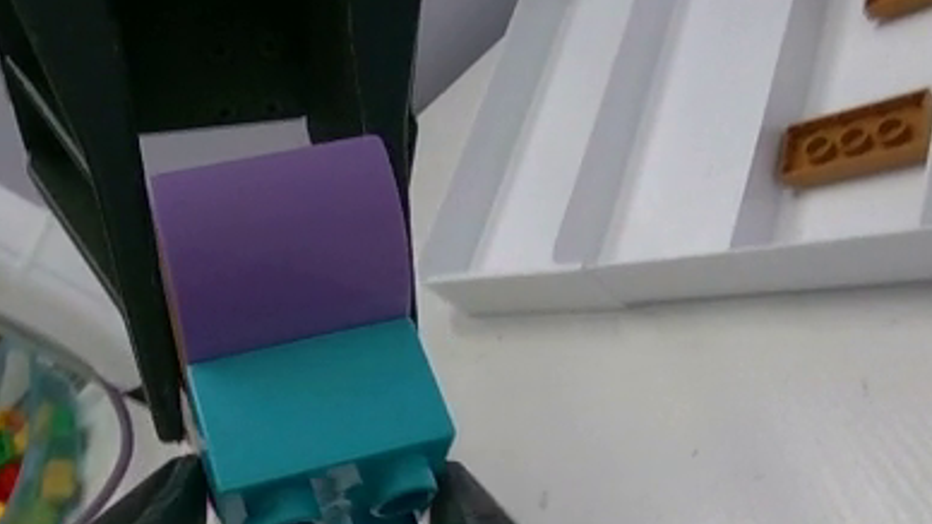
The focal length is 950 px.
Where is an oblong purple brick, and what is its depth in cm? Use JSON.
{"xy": [287, 248], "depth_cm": 12.1}
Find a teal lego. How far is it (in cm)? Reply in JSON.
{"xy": [327, 429], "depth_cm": 12.1}
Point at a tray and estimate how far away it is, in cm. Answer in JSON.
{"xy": [697, 25], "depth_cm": 55.5}
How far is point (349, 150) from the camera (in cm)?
12.0
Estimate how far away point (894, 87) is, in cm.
43.4
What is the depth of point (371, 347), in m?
0.127
